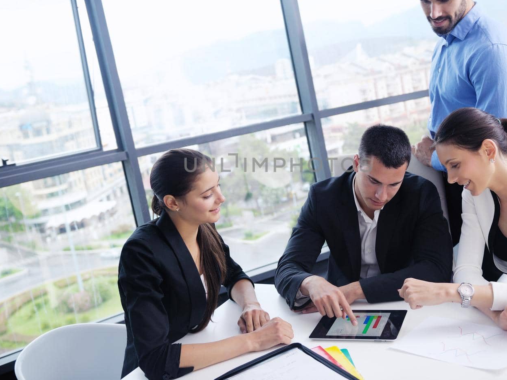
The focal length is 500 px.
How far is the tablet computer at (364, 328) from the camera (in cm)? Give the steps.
Edge pixels: (316, 325), (402, 324)
Physical span ~ 25.9 cm
Span in pixels = sqrt((402 - 316)**2 + (325 - 324)**2) = 86 px
Distance from the camera = focal length * physical span / span in pixels = 500 * 25.9 / 86 = 150.6 cm
